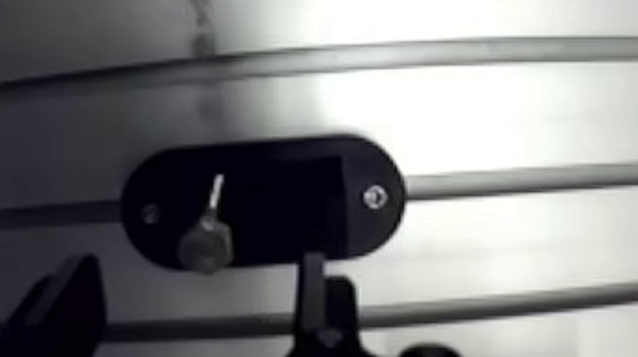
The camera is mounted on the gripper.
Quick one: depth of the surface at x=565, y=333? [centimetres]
27.6
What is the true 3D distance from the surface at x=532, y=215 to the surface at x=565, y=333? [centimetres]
5.3
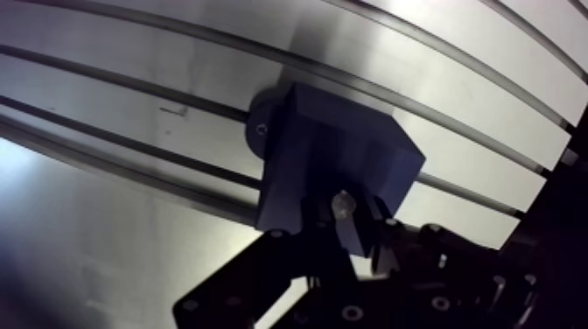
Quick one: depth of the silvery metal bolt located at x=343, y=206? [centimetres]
17.0
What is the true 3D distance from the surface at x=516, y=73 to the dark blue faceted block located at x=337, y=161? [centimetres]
17.4
